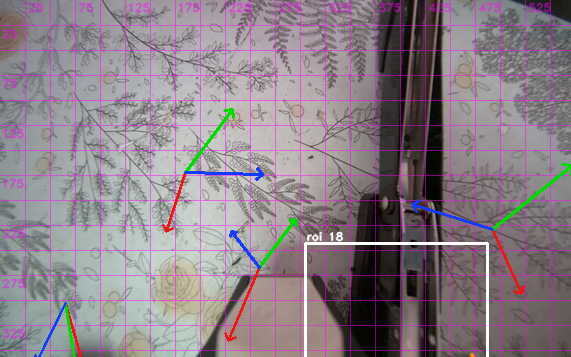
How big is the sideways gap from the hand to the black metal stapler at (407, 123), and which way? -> 0.065 meters right, approximately.
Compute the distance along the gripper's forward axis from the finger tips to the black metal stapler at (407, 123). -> Around 0.038 meters forward.
